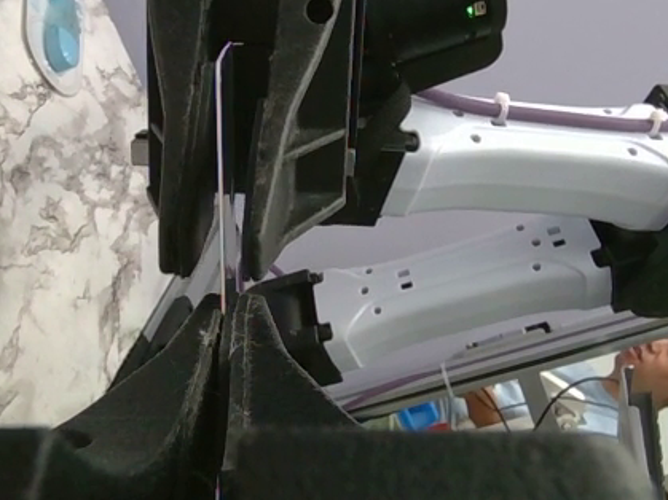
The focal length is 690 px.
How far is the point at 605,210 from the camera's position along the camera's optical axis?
1.361 feet

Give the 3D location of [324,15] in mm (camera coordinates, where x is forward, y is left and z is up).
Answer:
(195, 3, 67)

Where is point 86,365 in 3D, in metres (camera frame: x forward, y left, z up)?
(0.459, 0.169, -0.079)

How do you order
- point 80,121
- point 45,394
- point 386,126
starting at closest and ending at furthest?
point 386,126 < point 45,394 < point 80,121

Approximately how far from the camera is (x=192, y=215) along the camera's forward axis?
165 millimetres

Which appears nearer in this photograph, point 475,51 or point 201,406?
point 201,406

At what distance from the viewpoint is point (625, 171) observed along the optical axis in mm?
395

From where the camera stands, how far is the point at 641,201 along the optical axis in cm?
41.0

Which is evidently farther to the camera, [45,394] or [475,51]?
[45,394]

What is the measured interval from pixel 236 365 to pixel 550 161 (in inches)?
12.49

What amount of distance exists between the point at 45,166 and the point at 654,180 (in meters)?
0.397

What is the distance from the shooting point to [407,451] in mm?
34

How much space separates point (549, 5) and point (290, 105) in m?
0.604

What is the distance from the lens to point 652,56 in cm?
72.2

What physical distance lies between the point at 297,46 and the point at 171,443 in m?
0.140

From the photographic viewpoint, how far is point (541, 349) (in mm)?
840

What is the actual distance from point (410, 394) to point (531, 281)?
0.434 m

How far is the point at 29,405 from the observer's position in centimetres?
39.2

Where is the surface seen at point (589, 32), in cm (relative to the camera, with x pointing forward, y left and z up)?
(71.3, -25.4, 21.9)

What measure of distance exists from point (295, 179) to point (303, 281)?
1.003ft

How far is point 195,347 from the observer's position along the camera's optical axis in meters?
0.107

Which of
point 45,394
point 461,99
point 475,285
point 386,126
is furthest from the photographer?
point 475,285

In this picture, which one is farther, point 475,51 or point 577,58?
point 577,58
